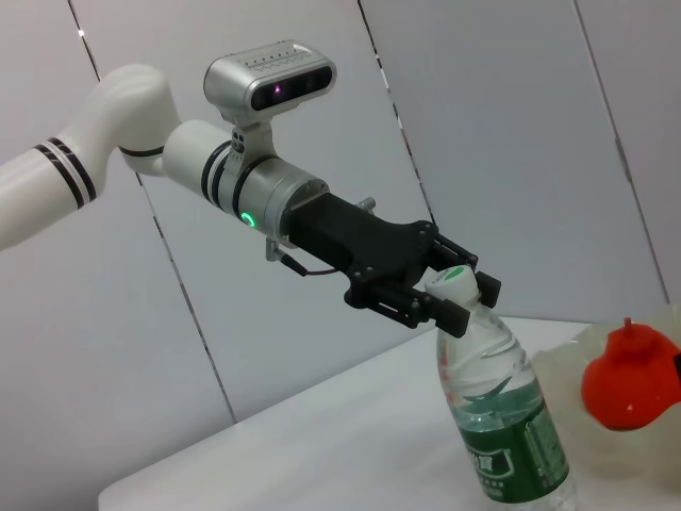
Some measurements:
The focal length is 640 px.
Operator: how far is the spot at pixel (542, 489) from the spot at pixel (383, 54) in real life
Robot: approx. 772 mm
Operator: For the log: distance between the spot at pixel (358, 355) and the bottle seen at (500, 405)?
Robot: approx. 608 mm
